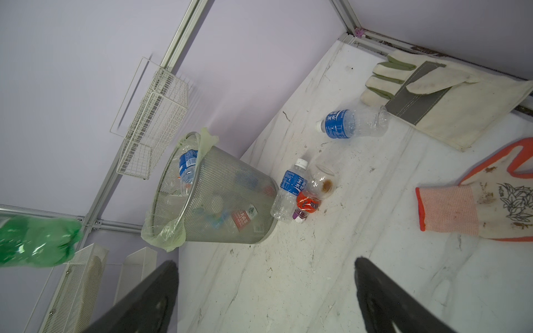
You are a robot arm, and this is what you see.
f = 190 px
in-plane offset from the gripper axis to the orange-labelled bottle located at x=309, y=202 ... right by 0.112 metres, down by 0.195 metres
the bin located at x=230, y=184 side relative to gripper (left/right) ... left
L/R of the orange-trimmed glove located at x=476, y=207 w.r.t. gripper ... right
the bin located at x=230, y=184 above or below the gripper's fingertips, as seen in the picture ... above
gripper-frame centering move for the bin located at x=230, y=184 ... left by 0.074 metres, down by 0.159 metres
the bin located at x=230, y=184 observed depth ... 0.442 metres
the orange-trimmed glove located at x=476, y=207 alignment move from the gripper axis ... right by 0.313 metres, down by 0.092 metres
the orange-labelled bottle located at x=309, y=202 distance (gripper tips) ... 0.369 metres
